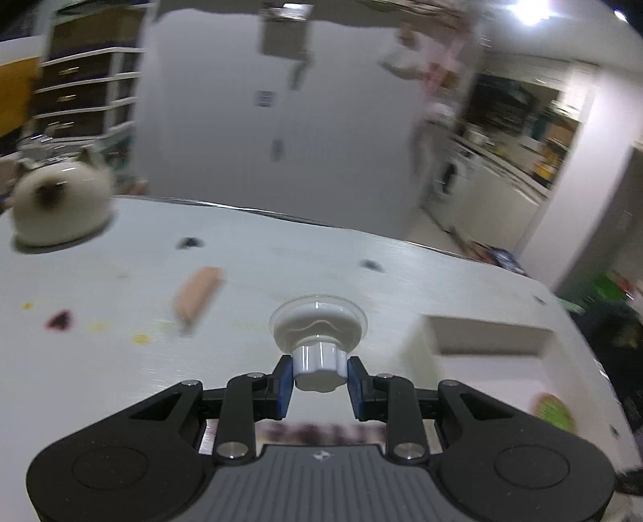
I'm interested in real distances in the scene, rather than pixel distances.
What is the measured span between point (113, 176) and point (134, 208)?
0.62m

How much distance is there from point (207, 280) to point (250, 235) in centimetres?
13.6

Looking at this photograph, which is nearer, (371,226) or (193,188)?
(193,188)

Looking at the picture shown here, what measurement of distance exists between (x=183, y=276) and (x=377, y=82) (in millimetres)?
905

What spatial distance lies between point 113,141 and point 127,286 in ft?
2.59

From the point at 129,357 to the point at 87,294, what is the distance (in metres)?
0.11

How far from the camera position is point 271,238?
42.9 centimetres

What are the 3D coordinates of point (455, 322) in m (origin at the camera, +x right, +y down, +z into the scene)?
(0.152, 0.032, 0.314)

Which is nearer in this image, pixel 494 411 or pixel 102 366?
pixel 494 411

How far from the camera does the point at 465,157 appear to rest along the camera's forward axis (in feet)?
7.80

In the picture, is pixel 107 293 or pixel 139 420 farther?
pixel 107 293

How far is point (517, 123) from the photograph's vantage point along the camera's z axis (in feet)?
7.06

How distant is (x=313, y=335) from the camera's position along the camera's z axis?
14.1 centimetres

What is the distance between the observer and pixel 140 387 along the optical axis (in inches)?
8.30

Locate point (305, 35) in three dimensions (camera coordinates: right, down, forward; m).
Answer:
(-0.048, -0.819, 0.687)

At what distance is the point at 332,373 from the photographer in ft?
0.42

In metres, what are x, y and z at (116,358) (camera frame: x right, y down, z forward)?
(-0.184, 0.059, 0.221)

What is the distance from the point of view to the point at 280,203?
3.576 feet

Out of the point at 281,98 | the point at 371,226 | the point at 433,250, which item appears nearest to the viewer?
the point at 433,250

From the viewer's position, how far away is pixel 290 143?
3.099 feet

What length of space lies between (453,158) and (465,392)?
308.7cm

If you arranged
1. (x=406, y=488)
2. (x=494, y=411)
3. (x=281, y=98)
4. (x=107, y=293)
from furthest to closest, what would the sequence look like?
(x=281, y=98)
(x=107, y=293)
(x=494, y=411)
(x=406, y=488)

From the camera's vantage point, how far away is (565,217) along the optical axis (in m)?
1.33
